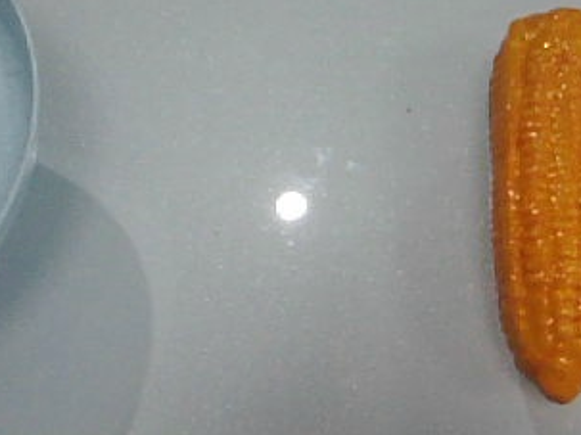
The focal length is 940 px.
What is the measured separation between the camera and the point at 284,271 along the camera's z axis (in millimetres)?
329

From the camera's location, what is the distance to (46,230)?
1.160ft

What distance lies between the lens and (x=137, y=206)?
13.90 inches

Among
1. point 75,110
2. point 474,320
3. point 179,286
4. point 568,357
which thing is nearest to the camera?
point 568,357

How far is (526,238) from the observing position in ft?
0.910

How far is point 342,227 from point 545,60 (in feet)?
0.294

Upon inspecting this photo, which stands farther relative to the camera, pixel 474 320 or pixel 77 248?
pixel 77 248

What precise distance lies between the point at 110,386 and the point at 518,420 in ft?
0.441

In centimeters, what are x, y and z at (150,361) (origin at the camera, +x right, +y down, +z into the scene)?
(-4.6, 4.8, 32.1)

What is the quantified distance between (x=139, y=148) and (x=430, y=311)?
0.425 feet

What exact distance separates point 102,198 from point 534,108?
16.0 cm

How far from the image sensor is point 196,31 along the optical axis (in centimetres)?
39.1

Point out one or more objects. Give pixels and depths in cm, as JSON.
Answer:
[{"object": "corn", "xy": [562, 196], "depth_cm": 27.9}]

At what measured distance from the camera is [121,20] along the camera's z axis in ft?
1.313

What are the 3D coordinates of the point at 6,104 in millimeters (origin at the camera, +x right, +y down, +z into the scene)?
(-103, -41, 366)

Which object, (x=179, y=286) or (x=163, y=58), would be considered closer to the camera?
(x=179, y=286)

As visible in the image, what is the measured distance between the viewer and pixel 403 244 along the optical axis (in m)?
0.326

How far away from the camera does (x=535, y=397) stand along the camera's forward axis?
29.0 cm
